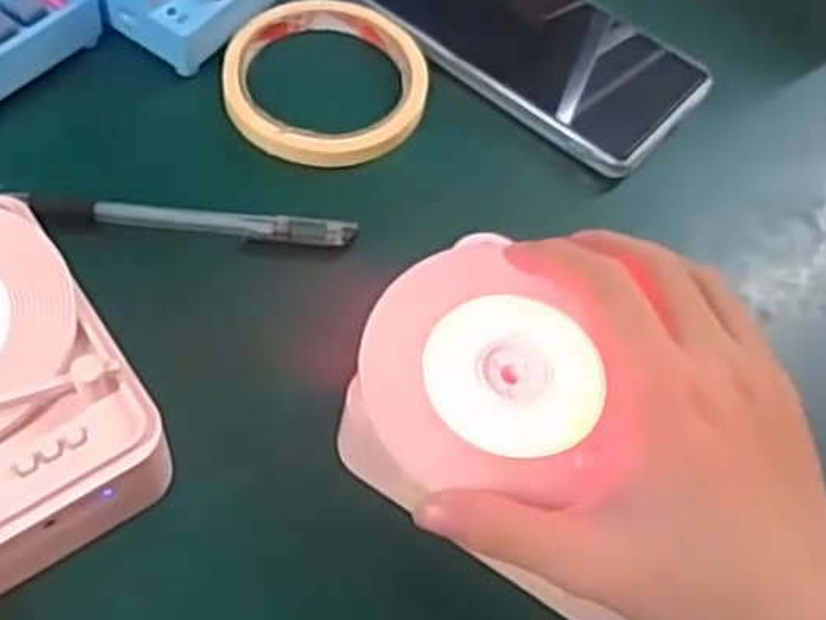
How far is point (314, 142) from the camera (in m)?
0.45
